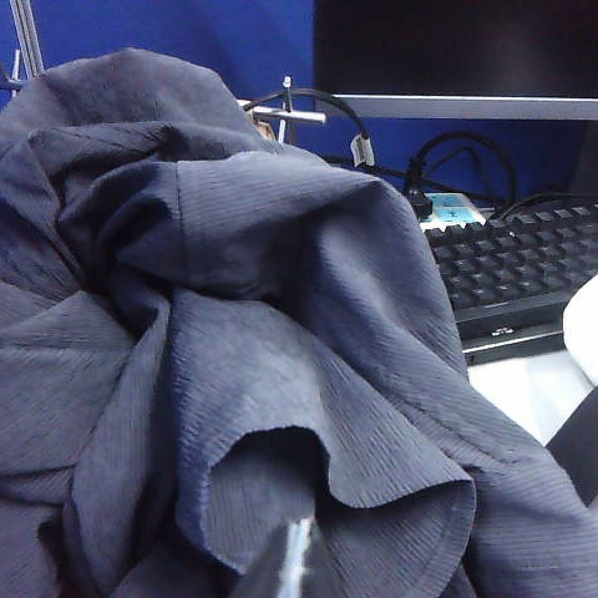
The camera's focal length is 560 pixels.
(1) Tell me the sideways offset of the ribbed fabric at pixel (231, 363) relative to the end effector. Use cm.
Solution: left: 3.1
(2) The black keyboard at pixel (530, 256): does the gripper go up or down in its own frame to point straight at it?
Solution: down
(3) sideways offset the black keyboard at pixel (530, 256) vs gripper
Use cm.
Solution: right: 13.9
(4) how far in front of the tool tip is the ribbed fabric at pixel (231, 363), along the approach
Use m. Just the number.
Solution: 0.085
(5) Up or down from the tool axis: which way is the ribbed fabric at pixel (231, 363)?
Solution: down
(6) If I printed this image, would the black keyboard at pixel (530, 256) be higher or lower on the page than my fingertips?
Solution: Higher
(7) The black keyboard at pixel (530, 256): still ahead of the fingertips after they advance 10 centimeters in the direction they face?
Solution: Yes
